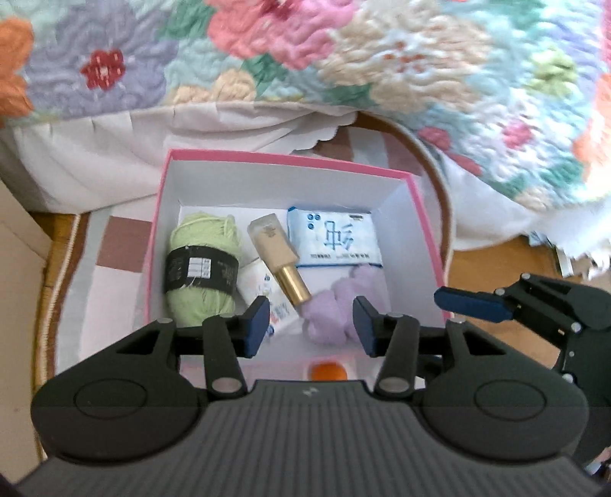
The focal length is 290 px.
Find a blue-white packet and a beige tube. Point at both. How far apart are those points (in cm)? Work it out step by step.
Blue-white packet: pixel (323, 239), depth: about 35.9 cm
Beige tube: pixel (270, 240), depth: about 32.0 cm
Difference across the image: about 6.2 cm
Depth difference = 35.9 - 32.0 = 3.9 cm
Distance = sqrt(difference across the image^2 + depth difference^2) = sqrt(6.2^2 + 3.9^2) = 7.3 cm
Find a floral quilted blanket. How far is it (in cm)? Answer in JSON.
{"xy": [503, 85], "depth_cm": 19.9}
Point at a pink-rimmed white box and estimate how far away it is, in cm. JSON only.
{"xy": [244, 185], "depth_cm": 31.8}
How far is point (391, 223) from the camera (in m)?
0.37
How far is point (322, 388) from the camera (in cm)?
6.0
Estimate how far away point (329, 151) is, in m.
0.41
